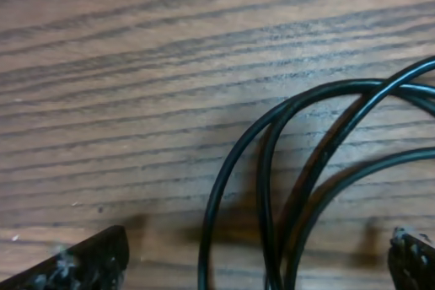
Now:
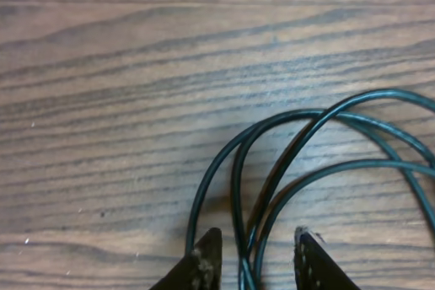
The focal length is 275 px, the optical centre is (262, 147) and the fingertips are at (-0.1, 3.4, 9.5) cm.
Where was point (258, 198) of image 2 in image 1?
[291, 194]
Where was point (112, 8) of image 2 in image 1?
out of view
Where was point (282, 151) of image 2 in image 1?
[323, 134]
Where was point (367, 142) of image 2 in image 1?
out of view
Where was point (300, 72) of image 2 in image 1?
[348, 32]
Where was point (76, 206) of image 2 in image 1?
[69, 198]
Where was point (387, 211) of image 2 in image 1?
out of view
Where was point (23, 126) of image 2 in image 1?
[7, 102]
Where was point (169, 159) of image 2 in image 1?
[180, 143]
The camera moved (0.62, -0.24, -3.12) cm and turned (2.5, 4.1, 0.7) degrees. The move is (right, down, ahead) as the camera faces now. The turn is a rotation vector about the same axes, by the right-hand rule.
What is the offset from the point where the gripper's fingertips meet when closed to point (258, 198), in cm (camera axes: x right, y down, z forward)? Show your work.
Match in image 1: (291, 194)
Lens distortion: small
Without the rotation = (291, 194) rotated by (-2.5, -4.1, -0.7) degrees = (272, 206)
Disparity in x = 272 - 258 = 14 px
Pixels from centre = 272 - 262 = 10 px
Depth = (focal length * move right - pixels from centre * move ahead) / disparity = (275 * 0.62 - 10 * (-3.12)) / 14 = (170.5 - (-31.2)) / 14 = 201.7 / 14 = 14.4 cm
Right of the camera = (x - centre x) * depth / focal length = (258 - 262) * 14.4 / 275 = -0.2 cm
Down from the camera = (y - centre y) * depth / focal length = (198 - 147) * 14.4 / 275 = 2.7 cm
From the fingertips = (right, down, depth) - fingertips = (-0.2, 2.7, 14.4) - (-0.1, 3.4, 9.5) = (-0.1, -0.7, 4.9) cm
Is that point where the fingertips would close? no
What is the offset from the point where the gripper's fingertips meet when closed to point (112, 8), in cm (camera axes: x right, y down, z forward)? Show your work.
Match in image 1: out of view, so can't triangulate
Depth by eye: about 14.7 cm
Right of the camera = (x - centre x) * depth / focal length = (112 - 262) * 14.7 / 275 = -8.0 cm
Down from the camera = (y - centre y) * depth / focal length = (8 - 147) * 14.7 / 275 = -7.4 cm
From the fingertips = (right, down, depth) - fingertips = (-8.0, -7.4, 14.7) - (-0.1, 3.4, 9.5) = (-7.9, -10.8, 5.2) cm
Is that point where the fingertips would close? no
